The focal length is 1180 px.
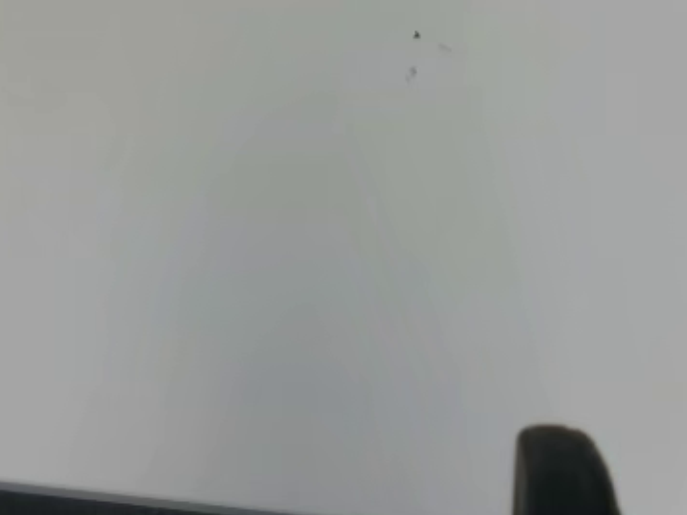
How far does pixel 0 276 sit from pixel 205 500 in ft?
0.450

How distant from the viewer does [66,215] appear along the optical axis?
527mm

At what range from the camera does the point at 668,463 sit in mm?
464

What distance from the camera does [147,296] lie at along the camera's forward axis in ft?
1.663

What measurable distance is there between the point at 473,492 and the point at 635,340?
0.309 feet

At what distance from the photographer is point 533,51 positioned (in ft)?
1.825

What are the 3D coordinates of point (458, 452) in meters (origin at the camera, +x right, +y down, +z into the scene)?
(0.046, 0.077, 0.470)

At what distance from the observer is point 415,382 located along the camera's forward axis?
0.484m

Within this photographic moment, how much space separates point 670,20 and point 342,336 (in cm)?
22.4

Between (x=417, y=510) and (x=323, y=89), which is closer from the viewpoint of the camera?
(x=417, y=510)

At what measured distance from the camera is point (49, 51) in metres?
0.567

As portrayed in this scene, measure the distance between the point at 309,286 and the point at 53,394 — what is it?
0.376 feet

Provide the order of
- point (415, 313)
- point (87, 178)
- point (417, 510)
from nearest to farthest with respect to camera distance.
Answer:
point (417, 510) < point (415, 313) < point (87, 178)

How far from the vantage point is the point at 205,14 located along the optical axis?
0.574 m

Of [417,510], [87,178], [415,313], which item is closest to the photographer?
[417,510]

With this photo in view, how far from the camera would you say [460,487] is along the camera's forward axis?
1.519 feet

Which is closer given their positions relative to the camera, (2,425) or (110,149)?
(2,425)

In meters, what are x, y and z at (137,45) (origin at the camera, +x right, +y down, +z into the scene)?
(-0.098, -0.102, 0.567)

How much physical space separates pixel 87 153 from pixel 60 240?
4.5cm

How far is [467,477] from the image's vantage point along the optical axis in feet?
1.523

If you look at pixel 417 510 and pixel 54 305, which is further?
pixel 54 305

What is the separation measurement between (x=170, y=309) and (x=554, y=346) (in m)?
0.162

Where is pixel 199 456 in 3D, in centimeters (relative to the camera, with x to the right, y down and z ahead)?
(-5.7, 7.9, 47.4)
